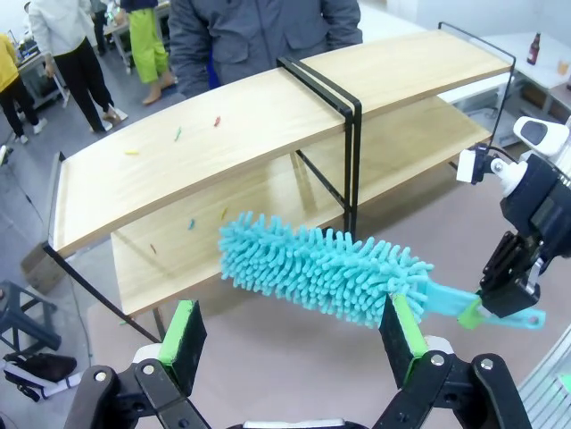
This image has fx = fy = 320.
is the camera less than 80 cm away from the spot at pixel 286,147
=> yes
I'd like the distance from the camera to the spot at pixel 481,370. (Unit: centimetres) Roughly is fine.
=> 8
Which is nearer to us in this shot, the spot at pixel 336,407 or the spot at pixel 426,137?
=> spot at pixel 336,407
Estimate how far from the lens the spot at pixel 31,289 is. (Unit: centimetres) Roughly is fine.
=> 157
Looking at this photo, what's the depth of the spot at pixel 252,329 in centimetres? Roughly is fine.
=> 58
